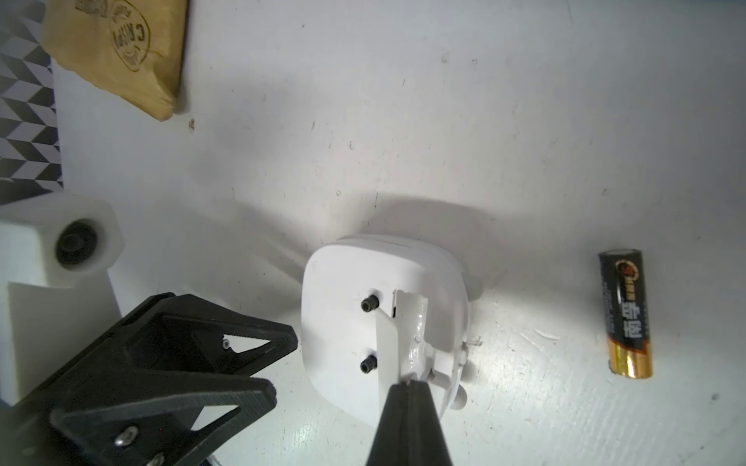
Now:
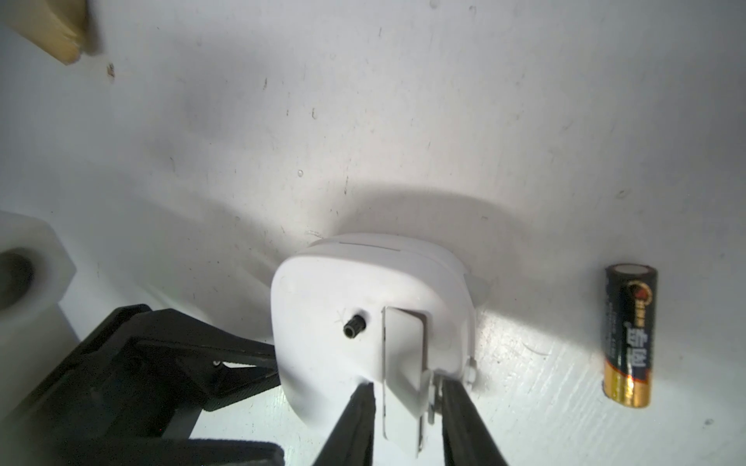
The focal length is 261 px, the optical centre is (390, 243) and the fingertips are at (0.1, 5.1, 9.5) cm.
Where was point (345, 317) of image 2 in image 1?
[363, 296]
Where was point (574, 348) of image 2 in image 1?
[581, 331]
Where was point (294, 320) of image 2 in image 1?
[320, 297]
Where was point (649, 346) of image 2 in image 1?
[643, 318]
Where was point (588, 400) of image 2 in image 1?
[599, 382]
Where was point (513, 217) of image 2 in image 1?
[516, 216]
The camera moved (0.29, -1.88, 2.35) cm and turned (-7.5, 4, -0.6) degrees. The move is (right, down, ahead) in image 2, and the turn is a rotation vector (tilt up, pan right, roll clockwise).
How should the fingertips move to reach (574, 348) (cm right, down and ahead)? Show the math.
In image 1: (581, 331)
Lens distortion: small
Without the rotation = (581, 331) rotated by (7.5, -4, 0.6) degrees = (548, 293)
Shift in y = 293 - 348 = -55 px
Pixels from centre = 293 - 243 = 50 px
Depth = (focal length · move down - pixels from centre · move ahead) / shift = (261 · (-1.88) - 50 · 2.35) / (-55) = (-490.68 - 117.5) / (-55) = -608.18 / (-55) = 11.1 cm
Right of the camera ≈ 7.8 cm
Down from the camera ≈ 4.2 cm
Offset = (right, down, depth) - fingertips = (7.8, 4.2, 11.1) - (0.1, 5.1, 9.5) = (7.7, -0.9, 1.6) cm
Would the fingertips close on that exact spot? no
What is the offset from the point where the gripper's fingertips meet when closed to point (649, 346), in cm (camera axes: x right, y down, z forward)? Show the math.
In image 1: (643, 318)
Lens distortion: small
Without the rotation = (643, 318) rotated by (7.5, -4, 0.6) degrees = (603, 281)
Shift in y = 281 - 346 = -65 px
Pixels from centre = 281 - 243 = 38 px
Depth = (focal length · move down - pixels from centre · move ahead) / shift = (261 · (-1.88) - 38 · 2.35) / (-65) = (-490.68 - 89.3) / (-65) = -579.98 / (-65) = 8.9 cm
Right of the camera ≈ 8.9 cm
Down from the camera ≈ 3.3 cm
Offset = (right, down, depth) - fingertips = (8.9, 3.3, 8.9) - (0.1, 5.1, 9.5) = (8.8, -1.8, -0.6) cm
Would the fingertips close on that exact spot? no
